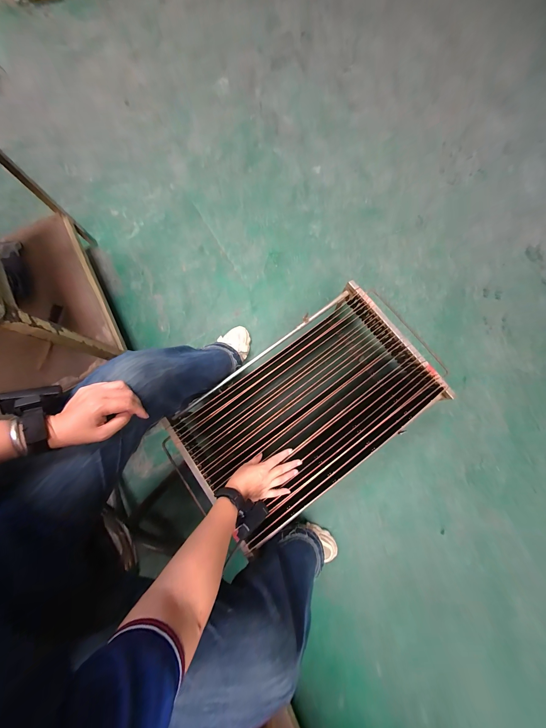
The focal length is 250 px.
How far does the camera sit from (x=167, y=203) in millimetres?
1027

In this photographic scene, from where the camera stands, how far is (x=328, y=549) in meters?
0.746

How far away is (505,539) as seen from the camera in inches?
30.38

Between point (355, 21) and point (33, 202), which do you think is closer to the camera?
point (33, 202)

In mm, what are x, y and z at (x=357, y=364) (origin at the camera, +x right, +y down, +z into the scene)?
(221, -2, 650)

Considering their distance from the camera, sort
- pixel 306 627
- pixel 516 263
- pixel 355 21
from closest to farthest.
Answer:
1. pixel 306 627
2. pixel 516 263
3. pixel 355 21

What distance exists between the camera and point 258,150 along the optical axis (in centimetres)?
114.8

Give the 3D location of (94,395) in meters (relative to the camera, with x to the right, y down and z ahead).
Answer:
(-0.268, 0.046, 0.375)

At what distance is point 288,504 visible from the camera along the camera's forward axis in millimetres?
585

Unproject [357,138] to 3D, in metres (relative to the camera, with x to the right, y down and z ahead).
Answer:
(0.372, -0.997, 1.077)

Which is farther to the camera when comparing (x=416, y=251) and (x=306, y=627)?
(x=416, y=251)

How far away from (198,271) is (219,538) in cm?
89.5

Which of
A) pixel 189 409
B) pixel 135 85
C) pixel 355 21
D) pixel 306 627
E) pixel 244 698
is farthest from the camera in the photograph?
pixel 355 21

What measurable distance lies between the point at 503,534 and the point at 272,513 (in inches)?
29.98

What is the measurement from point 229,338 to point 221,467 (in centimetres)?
43.7

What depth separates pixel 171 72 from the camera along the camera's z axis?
1.139 m

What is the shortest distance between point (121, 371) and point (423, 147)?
151.9 cm

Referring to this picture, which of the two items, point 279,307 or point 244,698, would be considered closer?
point 244,698

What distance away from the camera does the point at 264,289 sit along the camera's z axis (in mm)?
973

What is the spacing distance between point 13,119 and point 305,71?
1.402m

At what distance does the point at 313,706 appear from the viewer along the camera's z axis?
0.779 metres

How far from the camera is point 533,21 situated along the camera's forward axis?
128.9 cm

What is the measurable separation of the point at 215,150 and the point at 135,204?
430 mm
